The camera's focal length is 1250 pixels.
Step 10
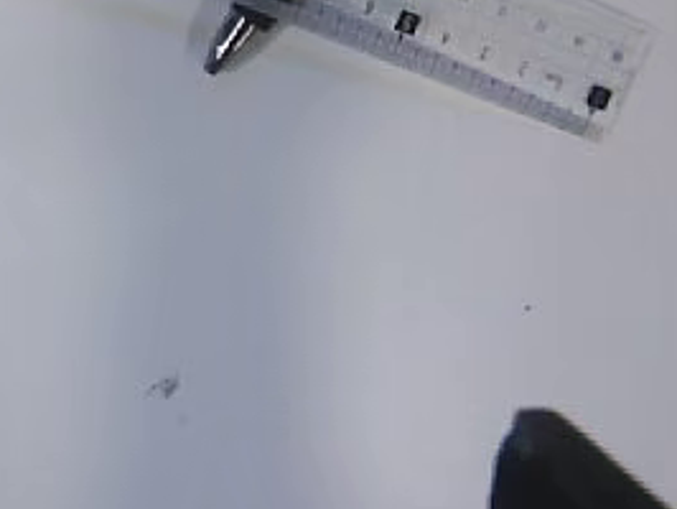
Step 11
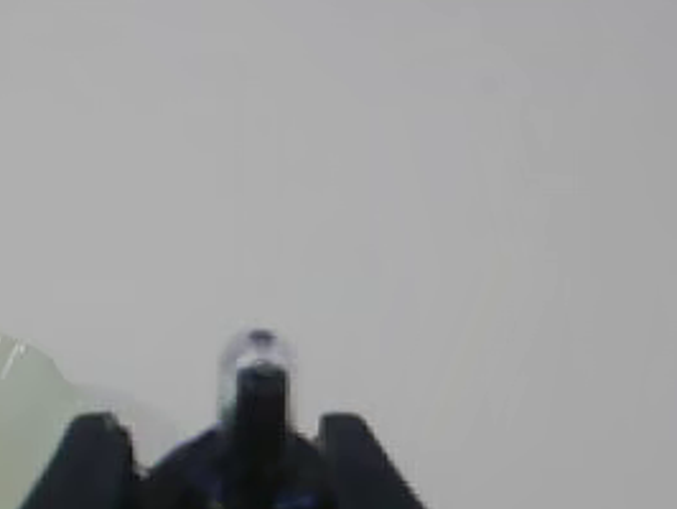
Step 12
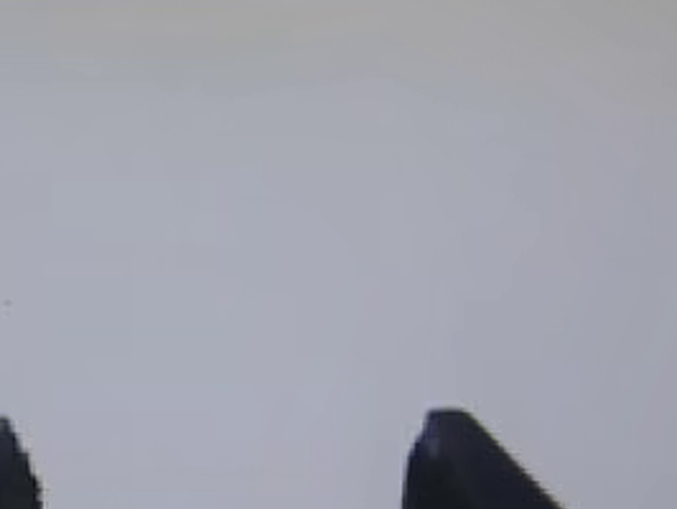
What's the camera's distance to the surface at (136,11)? Roughly 0.468 m
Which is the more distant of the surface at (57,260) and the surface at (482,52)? The surface at (482,52)
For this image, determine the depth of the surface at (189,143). Roughly 0.434 m
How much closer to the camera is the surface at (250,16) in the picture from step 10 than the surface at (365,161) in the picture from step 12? 0.149 m
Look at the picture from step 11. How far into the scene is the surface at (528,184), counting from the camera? Roughly 0.663 m
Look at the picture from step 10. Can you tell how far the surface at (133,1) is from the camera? Roughly 0.301 m
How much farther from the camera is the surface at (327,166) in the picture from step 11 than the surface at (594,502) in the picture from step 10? 0.575 m
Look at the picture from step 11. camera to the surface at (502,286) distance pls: Roughly 0.600 m
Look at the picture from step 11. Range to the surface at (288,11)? Roughly 0.812 m
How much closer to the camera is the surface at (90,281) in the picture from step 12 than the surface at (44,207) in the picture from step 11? 0.255 m
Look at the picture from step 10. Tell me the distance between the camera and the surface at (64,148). Roughly 0.307 m
